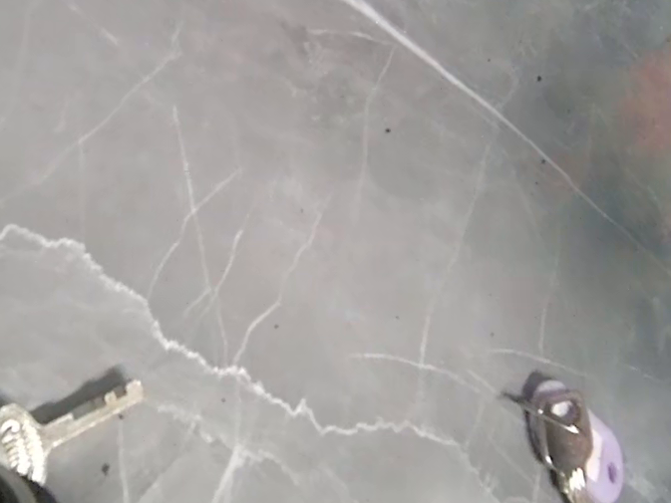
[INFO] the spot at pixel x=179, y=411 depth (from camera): 0.12 metres.
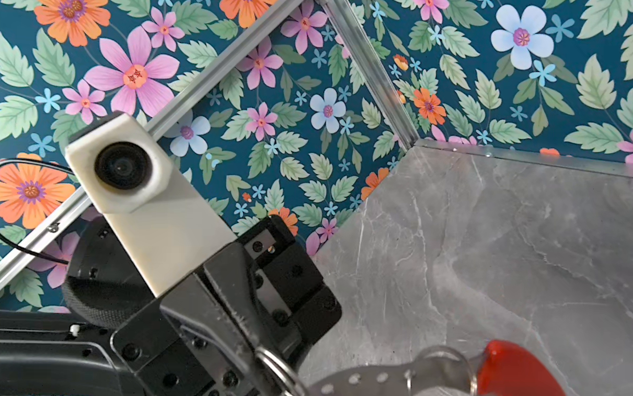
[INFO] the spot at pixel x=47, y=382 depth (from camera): 0.25 metres.
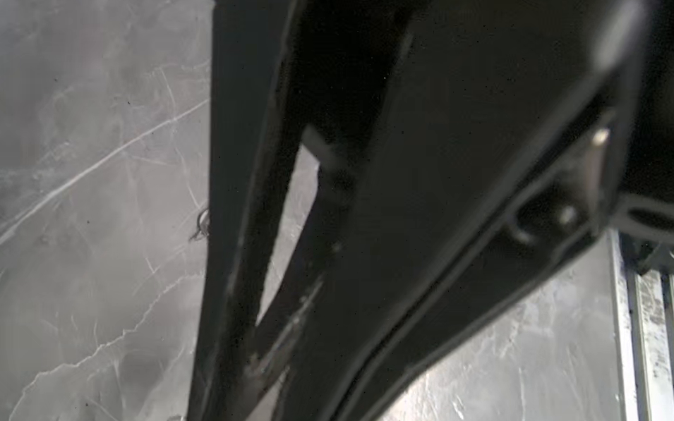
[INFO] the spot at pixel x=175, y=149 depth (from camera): 0.36 metres.
